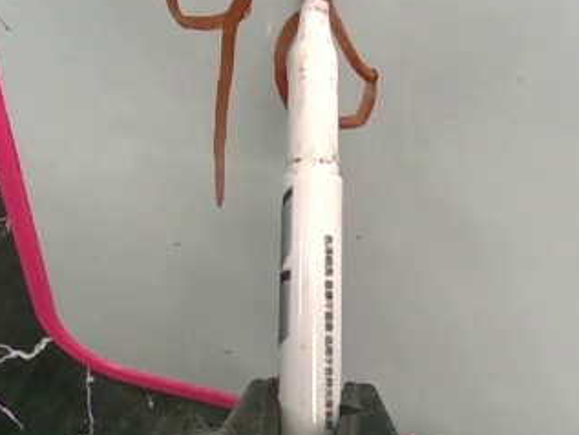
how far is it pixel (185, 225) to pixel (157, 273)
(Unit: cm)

2.1 centimetres

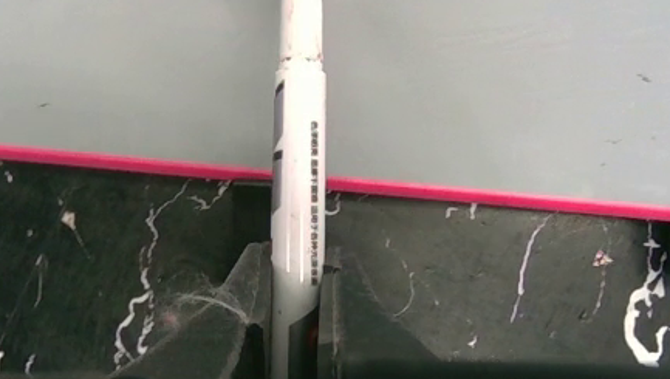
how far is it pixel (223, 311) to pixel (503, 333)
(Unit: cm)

16.0 centimetres

